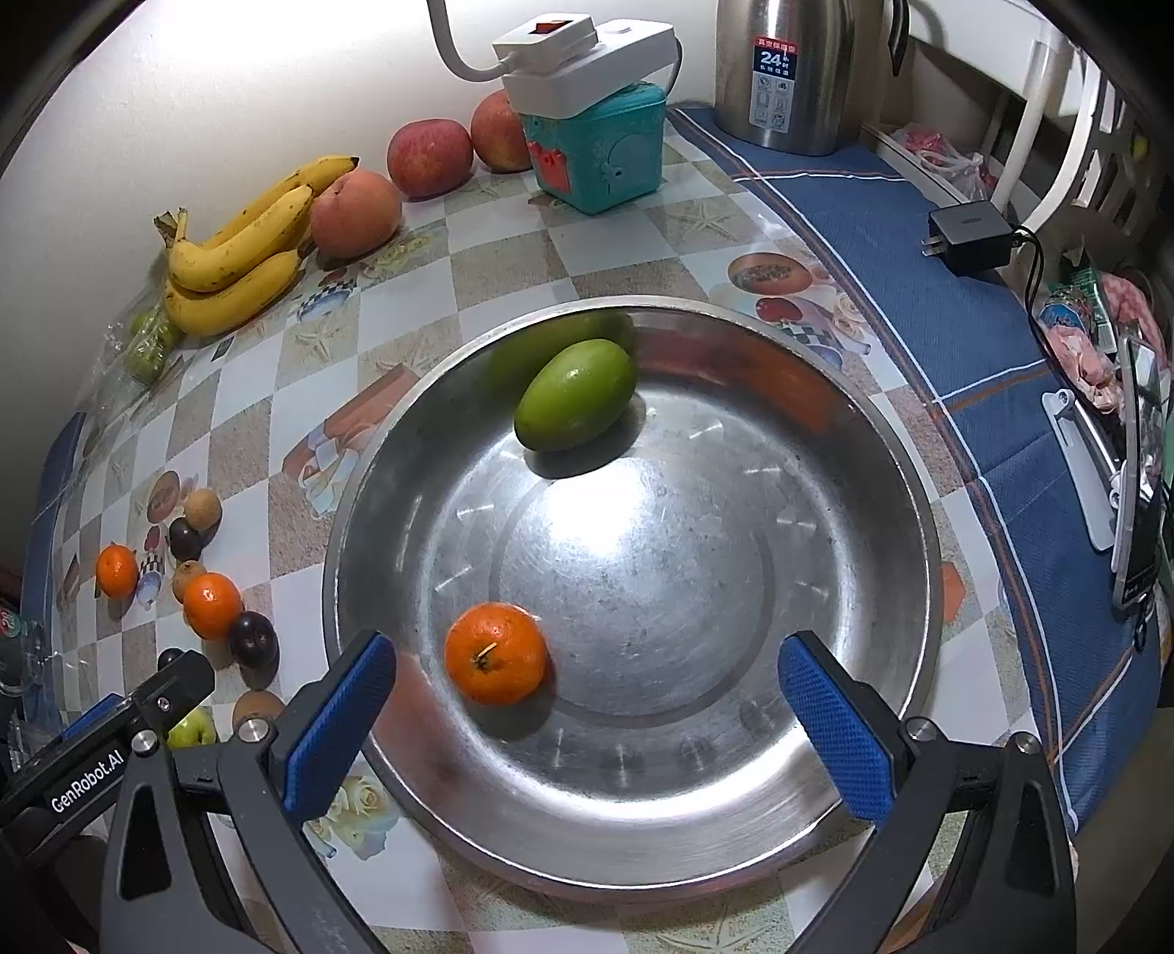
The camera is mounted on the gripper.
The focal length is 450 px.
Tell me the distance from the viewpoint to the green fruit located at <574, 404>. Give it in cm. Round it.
17cm

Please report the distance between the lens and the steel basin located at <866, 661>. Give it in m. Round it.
0.14m

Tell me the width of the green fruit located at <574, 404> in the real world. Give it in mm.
37mm

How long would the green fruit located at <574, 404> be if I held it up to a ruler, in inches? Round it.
2in

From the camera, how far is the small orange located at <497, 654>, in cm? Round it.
14cm

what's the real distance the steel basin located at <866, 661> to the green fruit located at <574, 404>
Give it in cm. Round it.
15cm

